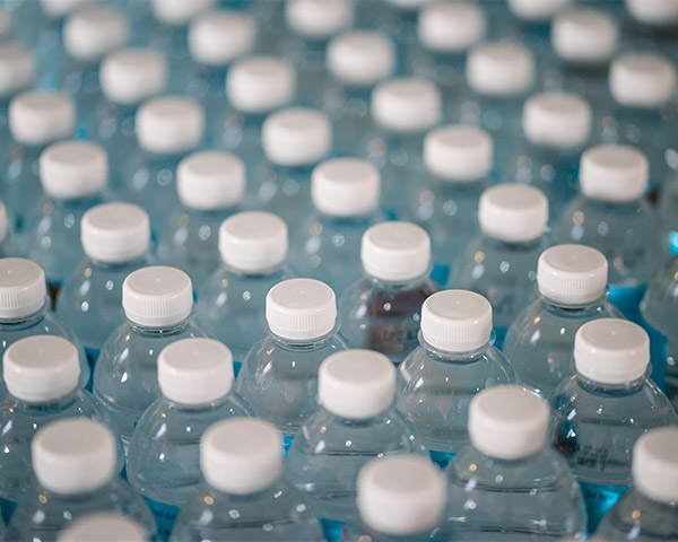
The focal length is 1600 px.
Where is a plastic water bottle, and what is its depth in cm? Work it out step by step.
Location: (606, 409)
Opposite edges: (590, 531), (617, 321)
Size in pixels = √((617 − 590)² + (531 − 321)²) = 212 px
Real size ≈ 8.4 cm
Distance = focal length × real size ÷ size in pixels = 1600 × 8.4 ÷ 212 = 63.4 cm
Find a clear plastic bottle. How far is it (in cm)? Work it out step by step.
Location: (449, 369)
Opposite edges: (433, 460), (464, 290)
Size in pixels = √((464 − 433)² + (460 − 290)²) = 173 px
Real size ≈ 7.0 cm
Distance = focal length × real size ÷ size in pixels = 1600 × 7.0 ÷ 173 = 64.7 cm
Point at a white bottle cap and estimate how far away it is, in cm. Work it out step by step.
Location: (401, 495)
Opposite edges: (357, 490), (446, 499)
Size in pixels = √((446 − 357)² + (499 − 490)²) = 89 px
Real size ≈ 3.1 cm
Distance = focal length × real size ÷ size in pixels = 1600 × 3.1 ÷ 89 = 55.7 cm
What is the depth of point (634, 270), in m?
0.771
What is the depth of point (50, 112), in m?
0.850
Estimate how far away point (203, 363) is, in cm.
60.8
